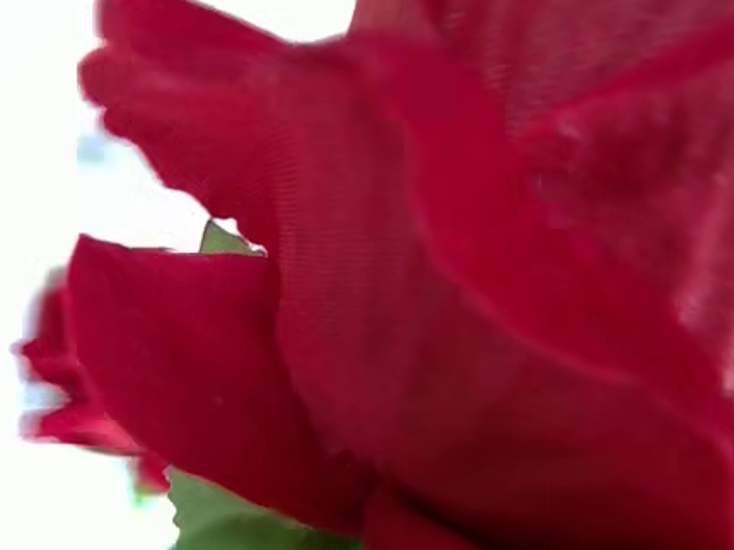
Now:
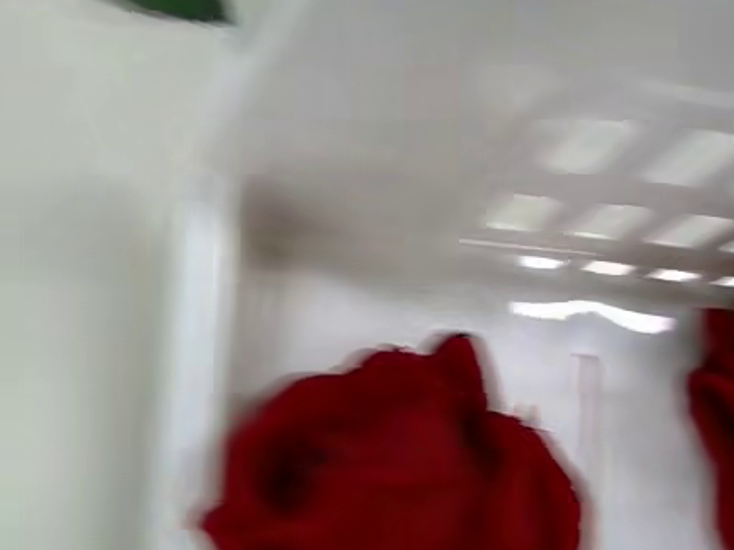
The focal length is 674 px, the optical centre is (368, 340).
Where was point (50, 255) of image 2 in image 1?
out of view
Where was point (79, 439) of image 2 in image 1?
out of view
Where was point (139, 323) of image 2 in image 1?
out of view
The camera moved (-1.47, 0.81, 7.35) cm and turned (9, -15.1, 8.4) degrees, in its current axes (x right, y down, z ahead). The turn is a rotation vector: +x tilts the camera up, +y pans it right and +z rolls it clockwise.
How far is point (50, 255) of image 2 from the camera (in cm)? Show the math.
Same point in image 1: out of view, so can't triangulate
Estimated depth ≈ 18.2 cm
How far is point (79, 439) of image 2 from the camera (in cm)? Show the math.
Same point in image 1: out of view, so can't triangulate
Estimated depth ≈ 17.9 cm
